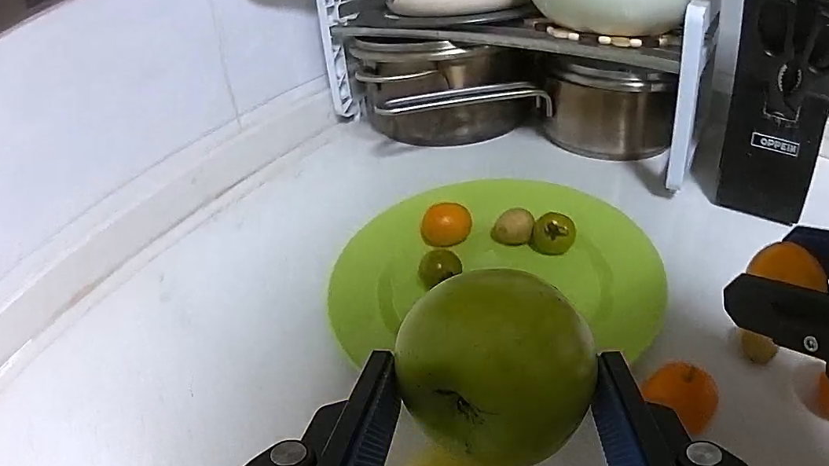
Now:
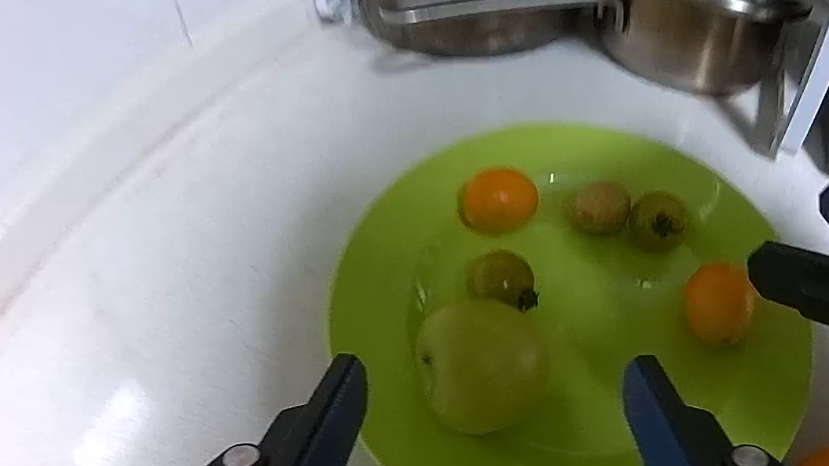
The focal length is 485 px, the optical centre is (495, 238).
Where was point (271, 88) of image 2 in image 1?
[300, 164]
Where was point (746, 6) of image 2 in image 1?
[642, 84]
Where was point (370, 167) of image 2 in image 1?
[368, 213]
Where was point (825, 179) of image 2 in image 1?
[716, 209]
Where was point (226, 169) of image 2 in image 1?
[266, 214]
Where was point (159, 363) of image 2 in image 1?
[210, 324]
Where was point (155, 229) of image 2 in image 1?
[211, 249]
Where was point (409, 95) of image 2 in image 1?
[399, 169]
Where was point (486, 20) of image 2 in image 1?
[453, 112]
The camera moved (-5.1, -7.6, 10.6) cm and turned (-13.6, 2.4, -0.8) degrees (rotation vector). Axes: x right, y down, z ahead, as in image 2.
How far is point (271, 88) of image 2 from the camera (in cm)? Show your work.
Same point in image 1: (300, 164)
Lens distortion: too large to triangulate
Depth by eye ≈ 34.0 cm
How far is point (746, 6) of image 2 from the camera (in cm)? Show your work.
Same point in image 1: (642, 84)
Lens distortion: too large to triangulate
Depth by eye ≈ 26.0 cm
